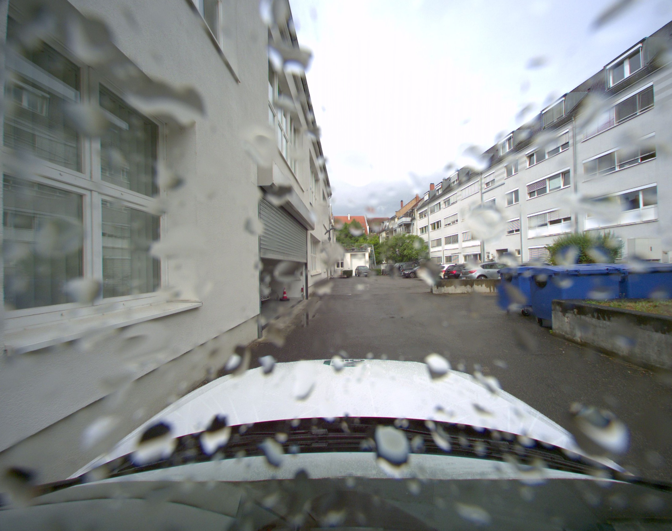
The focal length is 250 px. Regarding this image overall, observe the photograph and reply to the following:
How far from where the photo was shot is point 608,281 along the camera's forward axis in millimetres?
4902

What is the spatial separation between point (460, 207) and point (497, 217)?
7.99 m

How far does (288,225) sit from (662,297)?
8.58 m

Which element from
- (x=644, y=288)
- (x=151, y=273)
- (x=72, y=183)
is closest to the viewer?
(x=72, y=183)

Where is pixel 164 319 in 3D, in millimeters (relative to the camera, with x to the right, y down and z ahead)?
(-1811, 564, 2583)

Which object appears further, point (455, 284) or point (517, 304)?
point (455, 284)

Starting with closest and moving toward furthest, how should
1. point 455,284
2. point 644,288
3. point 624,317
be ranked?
point 624,317 < point 644,288 < point 455,284

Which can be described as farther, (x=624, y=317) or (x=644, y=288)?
(x=644, y=288)

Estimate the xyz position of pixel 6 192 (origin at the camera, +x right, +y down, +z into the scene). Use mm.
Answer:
(-1869, -394, 1408)

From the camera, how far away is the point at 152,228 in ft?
10.8

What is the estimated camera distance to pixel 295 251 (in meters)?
9.24

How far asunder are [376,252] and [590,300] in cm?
4751

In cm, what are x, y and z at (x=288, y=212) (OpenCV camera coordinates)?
(-169, -163, 808)

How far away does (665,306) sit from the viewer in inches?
144

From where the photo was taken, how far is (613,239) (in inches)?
580

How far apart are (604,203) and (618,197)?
835mm

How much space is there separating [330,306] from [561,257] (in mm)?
16489

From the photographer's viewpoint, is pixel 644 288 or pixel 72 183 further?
pixel 644 288

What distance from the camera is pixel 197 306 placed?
308 centimetres

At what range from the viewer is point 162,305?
10.1ft

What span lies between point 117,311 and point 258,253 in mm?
2915

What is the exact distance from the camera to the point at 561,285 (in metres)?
4.94

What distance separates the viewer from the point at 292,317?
757 centimetres
